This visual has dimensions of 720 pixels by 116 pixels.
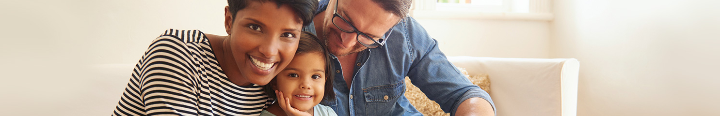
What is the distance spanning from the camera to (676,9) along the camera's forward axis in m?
1.45

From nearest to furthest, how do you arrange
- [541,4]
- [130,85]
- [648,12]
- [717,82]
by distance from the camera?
[130,85]
[717,82]
[648,12]
[541,4]

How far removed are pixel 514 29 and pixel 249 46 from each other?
1508 millimetres

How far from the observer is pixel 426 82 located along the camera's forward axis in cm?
100

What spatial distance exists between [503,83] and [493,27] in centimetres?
75

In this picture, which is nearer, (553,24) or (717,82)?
(717,82)

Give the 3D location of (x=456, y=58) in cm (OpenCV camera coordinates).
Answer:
(26, 0, 142)

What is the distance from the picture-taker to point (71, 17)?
88 centimetres

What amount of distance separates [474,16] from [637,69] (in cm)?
58

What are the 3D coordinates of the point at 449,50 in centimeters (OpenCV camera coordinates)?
(35, -3, 201)

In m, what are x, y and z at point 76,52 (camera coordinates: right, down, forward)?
(-0.48, -0.01, 0.90)

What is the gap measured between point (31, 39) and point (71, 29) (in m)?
0.06

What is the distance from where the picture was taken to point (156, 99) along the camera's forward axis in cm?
67

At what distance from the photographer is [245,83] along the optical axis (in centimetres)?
77

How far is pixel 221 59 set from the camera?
0.75 meters

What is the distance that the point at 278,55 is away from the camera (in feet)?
2.36

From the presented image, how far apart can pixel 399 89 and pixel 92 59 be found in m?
0.55

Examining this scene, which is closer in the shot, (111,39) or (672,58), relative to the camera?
(111,39)

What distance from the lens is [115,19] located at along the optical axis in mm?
955

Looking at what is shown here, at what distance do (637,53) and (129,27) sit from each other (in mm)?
1449

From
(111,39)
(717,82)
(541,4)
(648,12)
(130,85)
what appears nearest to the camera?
(130,85)

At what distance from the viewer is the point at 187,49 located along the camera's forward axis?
0.70 m

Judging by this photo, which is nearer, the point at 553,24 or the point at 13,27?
the point at 13,27
